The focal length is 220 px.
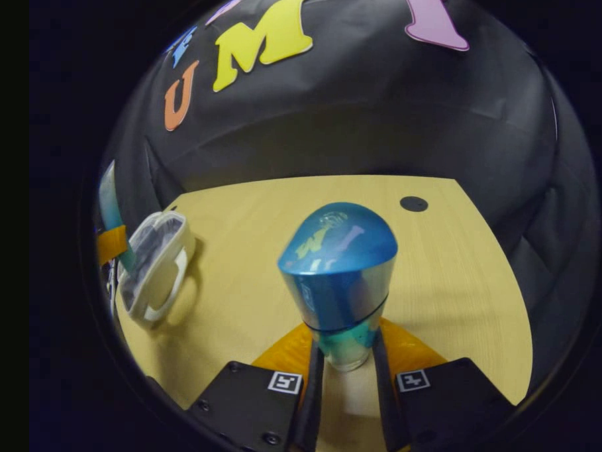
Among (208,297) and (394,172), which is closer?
(208,297)

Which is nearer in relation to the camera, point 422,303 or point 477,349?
point 477,349

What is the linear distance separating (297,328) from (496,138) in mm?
627

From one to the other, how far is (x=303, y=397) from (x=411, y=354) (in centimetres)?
5.8

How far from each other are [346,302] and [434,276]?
22.4cm

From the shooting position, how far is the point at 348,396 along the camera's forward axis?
0.131m

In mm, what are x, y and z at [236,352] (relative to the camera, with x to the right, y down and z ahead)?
(-85, 161, 204)

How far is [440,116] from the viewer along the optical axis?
383 millimetres

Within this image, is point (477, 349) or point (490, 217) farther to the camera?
point (490, 217)

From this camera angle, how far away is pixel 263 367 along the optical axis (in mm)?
82

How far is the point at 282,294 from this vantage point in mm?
265

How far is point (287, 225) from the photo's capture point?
393mm

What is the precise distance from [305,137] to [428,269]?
0.481 meters

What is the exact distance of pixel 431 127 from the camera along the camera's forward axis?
414 millimetres

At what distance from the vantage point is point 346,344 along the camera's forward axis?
0.086m

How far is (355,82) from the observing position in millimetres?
408

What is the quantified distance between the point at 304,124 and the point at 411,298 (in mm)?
522

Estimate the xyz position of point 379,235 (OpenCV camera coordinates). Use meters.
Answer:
(0.027, 0.003, 0.072)

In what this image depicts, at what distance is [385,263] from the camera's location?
2.63 inches

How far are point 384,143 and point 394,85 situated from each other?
7.13 inches

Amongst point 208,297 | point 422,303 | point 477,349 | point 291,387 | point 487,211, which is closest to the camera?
point 291,387

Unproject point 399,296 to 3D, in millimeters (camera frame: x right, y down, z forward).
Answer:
(112, 92, 220)

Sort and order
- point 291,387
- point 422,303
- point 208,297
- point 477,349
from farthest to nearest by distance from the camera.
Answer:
point 208,297 → point 422,303 → point 477,349 → point 291,387
